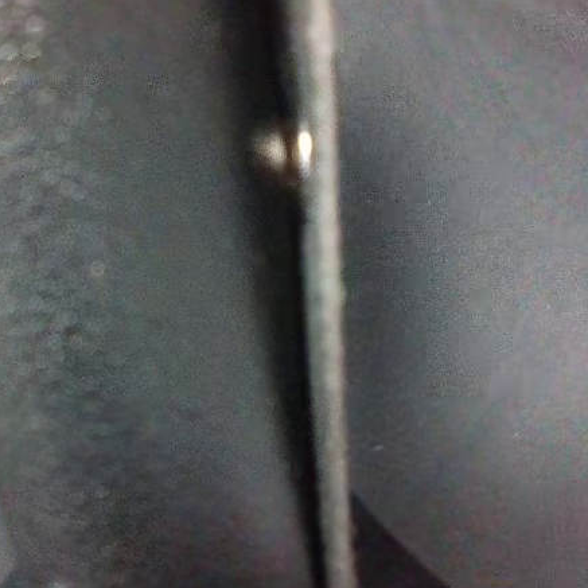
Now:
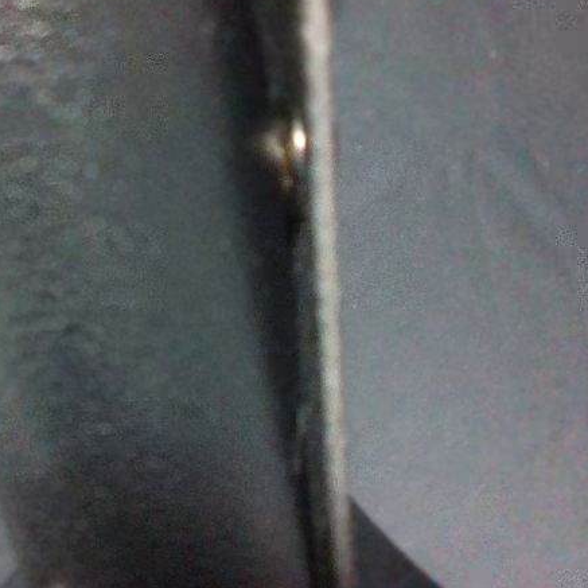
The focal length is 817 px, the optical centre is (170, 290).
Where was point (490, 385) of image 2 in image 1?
[568, 232]
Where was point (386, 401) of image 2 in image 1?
[452, 290]
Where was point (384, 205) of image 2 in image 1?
[375, 74]
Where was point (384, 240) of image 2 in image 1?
[389, 114]
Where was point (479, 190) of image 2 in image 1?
[483, 14]
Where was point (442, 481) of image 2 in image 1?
[545, 354]
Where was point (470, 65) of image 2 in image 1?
out of view
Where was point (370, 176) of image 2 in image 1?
[348, 47]
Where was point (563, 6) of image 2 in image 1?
out of view
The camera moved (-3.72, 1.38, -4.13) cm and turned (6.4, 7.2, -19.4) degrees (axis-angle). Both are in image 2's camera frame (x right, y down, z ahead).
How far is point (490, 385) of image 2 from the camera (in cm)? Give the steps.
Match in image 1: (568, 232)
Lens distortion: small
With the camera's turn undone = (568, 232) rotated by (-6.4, -7.2, 19.4) degrees = (434, 435)
Disparity in x = 434 - 490 = -56 px
Pixels from centre = 434 - 170 = 264 px
Depth = (focal length * move right - pixels from centre * move ahead) / disparity = (817 * (-3.72) - 264 * (-4.13)) / (-56) = (-3039.24 - (-1090.32)) / (-56) = -1948.92 / (-56) = 34.8 cm
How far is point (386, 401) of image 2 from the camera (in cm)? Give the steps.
Match in image 1: (452, 290)
Lens distortion: small
With the camera's turn undone = (452, 290) rotated by (-6.4, -7.2, 19.4) degrees = (315, 454)
Disparity in x = 315 - 386 = -71 px
Pixels from centre = 315 - 170 = 145 px
Depth = (focal length * move right - pixels from centre * move ahead) / disparity = (817 * (-3.72) - 145 * (-4.13)) / (-71) = (-3039.24 - (-598.85)) / (-71) = -2440.39 / (-71) = 34.4 cm
